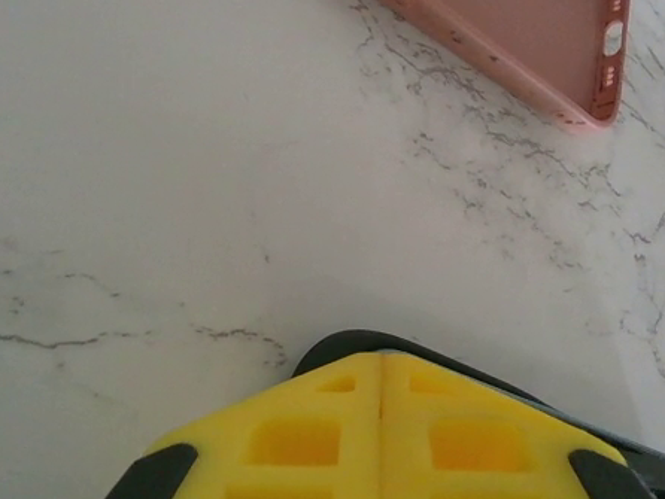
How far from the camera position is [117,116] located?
0.10 metres

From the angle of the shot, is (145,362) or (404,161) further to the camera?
(404,161)

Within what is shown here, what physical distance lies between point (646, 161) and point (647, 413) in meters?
0.08

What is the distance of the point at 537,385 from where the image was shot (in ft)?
0.50

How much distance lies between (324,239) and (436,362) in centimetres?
3.5

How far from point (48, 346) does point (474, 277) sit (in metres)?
0.09

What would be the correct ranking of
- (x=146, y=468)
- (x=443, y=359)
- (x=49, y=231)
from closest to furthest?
(x=146, y=468) → (x=49, y=231) → (x=443, y=359)

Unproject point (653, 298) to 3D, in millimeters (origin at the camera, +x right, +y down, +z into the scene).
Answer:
(109, 17, 191)

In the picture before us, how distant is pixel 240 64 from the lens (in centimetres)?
10.7

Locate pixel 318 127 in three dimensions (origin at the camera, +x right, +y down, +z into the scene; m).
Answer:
(-0.003, -0.025, 0.116)

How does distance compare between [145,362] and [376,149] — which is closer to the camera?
[145,362]

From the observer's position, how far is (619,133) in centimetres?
18.3

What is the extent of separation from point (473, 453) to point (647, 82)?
0.18 meters

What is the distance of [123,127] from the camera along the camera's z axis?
9.5 centimetres

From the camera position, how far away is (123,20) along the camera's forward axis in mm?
95

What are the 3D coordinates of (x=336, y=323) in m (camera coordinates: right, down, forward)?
(0.001, 0.015, 0.117)

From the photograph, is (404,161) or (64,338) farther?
(404,161)

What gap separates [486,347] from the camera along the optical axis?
0.465 feet

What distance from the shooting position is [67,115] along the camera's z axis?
9.1cm

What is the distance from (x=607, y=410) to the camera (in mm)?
171

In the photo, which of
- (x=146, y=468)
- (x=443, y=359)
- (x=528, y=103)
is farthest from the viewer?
(x=528, y=103)

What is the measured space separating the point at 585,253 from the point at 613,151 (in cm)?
3.9
